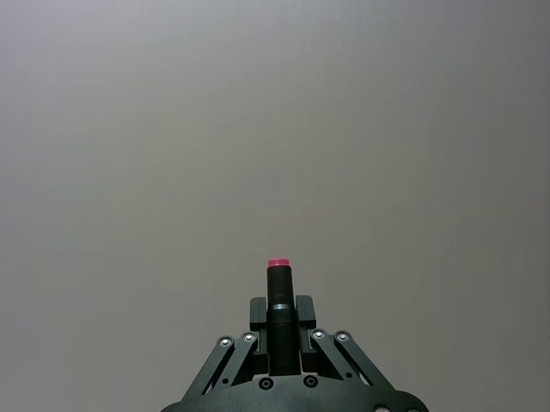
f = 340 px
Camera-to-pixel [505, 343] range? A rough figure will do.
283 millimeters
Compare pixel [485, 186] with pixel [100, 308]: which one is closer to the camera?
pixel [485, 186]
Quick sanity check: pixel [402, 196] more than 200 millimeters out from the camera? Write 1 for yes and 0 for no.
1
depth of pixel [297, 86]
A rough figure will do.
320 millimeters
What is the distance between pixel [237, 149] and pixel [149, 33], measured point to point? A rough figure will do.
167 millimeters
